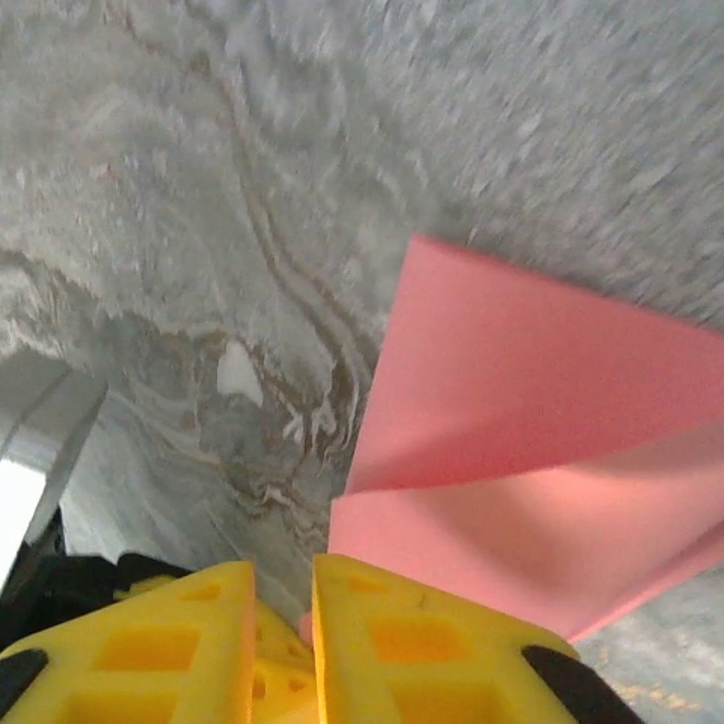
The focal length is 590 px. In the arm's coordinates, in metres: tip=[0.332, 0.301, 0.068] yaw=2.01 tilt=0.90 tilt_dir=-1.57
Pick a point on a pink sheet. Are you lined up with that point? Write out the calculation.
Pink sheet: at (515, 376)
Spot straight below the gripper: (447, 513)
Error right in the picture ≈ 0.013 m
Error up in the picture ≈ 0.030 m
Picture right, in the arm's axes = (cos(yaw), sin(yaw)) = (cos(2.01), sin(2.01)) = (-0.425, 0.905)
Picture up, in the arm's axes = (-sin(yaw), cos(yaw)) = (-0.905, -0.425)
Move = error right × picture right + error up × picture up = 0.013 × (-0.425, 0.905) + 0.030 × (-0.905, -0.425) = (-0.033, -0.001) m
Target = tip + move = (0.332, 0.301) + (-0.033, -0.001) = (0.299, 0.300) m
Length of the move = √((-0.033)² + (-0.001)²) = 0.033 m
Lined up (within 0.02 m)? 0.033 ≥ 0.02, so no
